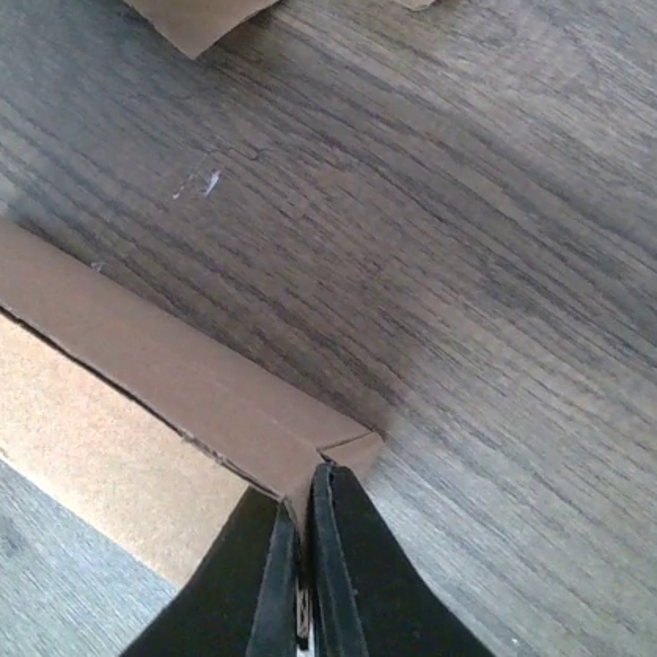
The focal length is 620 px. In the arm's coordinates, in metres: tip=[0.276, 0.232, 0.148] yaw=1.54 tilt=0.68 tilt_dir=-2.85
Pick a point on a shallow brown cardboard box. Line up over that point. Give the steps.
Shallow brown cardboard box: at (120, 409)
Going straight down, the gripper lands at: (398, 446)
Offset right in the picture: about -0.032 m
Offset up in the picture: about 0.014 m
Picture right, in the arm's axes = (cos(yaw), sin(yaw)) = (cos(1.54), sin(1.54)) = (0.031, 1.000)
Picture up, in the arm's axes = (-sin(yaw), cos(yaw)) = (-1.000, 0.031)
Move = offset right * picture right + offset up * picture up = -0.032 * (0.031, 1.000) + 0.014 * (-1.000, 0.031) = (-0.015, -0.032) m
Goal = tip + move = (0.276, 0.232) + (-0.015, -0.032) = (0.261, 0.200) m
Distance to move = sqrt((-0.015)^2 + (-0.032)^2) = 0.035 m
Lined up already (within 0.02 m)? 0.035 >= 0.02, so no
